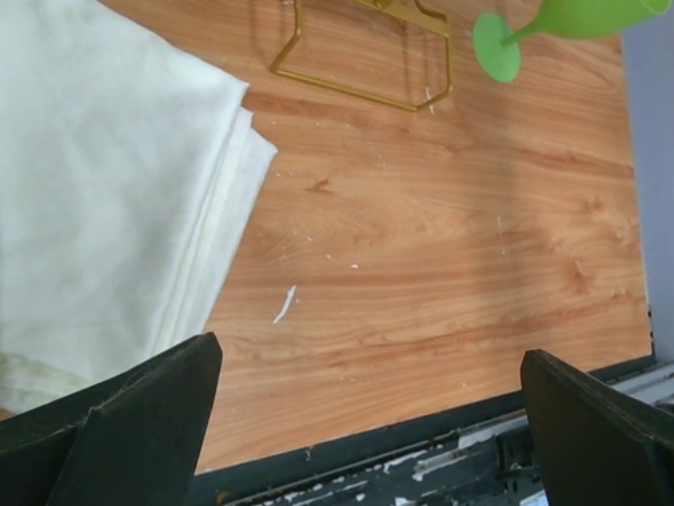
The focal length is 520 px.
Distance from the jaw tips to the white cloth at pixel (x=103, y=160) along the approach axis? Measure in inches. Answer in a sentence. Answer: Moving straight along its axis, the tool tip reaches the level of the white cloth at pixel (x=103, y=160) after 7 inches.
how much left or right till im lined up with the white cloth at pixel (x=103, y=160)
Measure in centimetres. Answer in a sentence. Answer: Relative to the jaws, the side-to-side position of the white cloth at pixel (x=103, y=160) is 17 centimetres to the left.
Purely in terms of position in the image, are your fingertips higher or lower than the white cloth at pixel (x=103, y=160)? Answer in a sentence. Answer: The fingertips are lower in the image.
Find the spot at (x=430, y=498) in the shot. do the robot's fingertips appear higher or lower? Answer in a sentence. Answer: In the shot, the robot's fingertips appear higher than the spot at (x=430, y=498).
